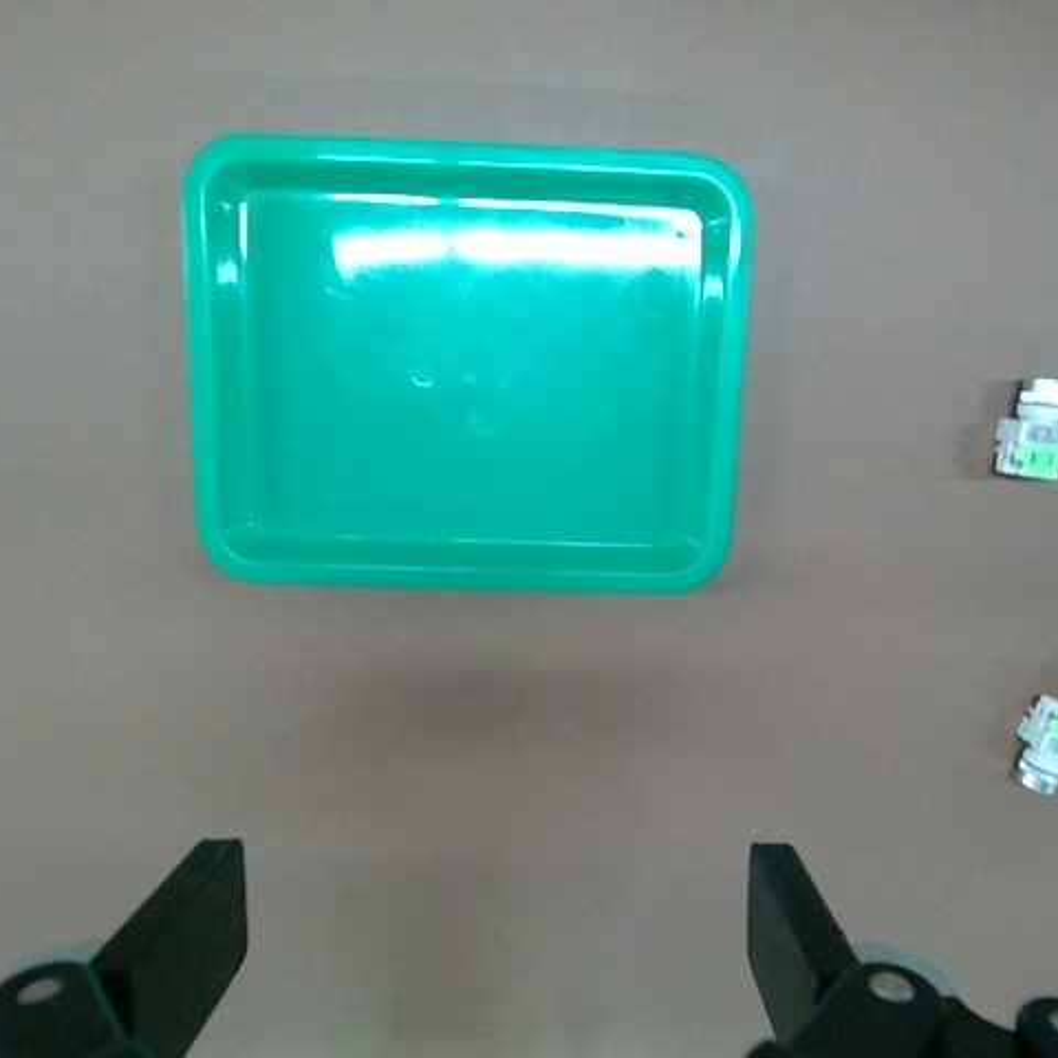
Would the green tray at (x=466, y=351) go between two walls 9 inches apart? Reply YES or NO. NO.
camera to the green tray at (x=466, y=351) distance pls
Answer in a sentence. I'd say 21 inches.
